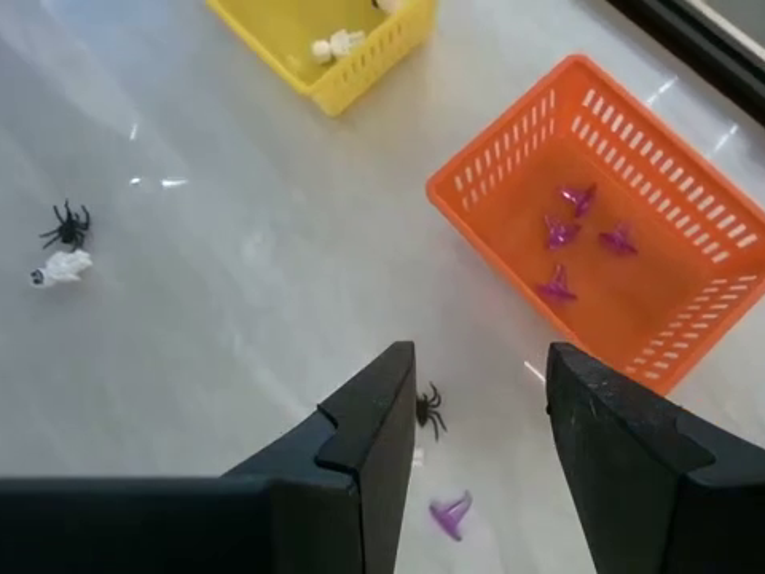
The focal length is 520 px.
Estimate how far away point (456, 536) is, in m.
0.282
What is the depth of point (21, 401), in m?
0.308
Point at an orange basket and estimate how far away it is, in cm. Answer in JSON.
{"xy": [577, 136], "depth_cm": 31.3}
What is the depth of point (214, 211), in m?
0.325
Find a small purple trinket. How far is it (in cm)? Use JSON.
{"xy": [450, 512], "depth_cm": 28.5}
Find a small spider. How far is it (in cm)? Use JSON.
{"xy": [427, 404], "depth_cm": 29.5}
